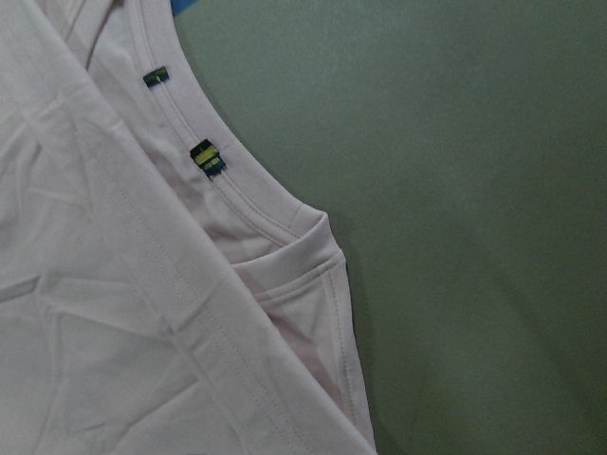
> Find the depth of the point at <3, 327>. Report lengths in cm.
22.5 cm.
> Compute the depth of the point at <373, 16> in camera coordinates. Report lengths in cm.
21.0 cm.
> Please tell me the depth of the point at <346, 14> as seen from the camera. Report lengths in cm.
21.2 cm.
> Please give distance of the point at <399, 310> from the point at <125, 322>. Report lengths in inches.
5.3 in.
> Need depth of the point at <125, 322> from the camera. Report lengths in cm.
21.7 cm.
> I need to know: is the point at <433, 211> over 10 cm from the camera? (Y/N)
Y.
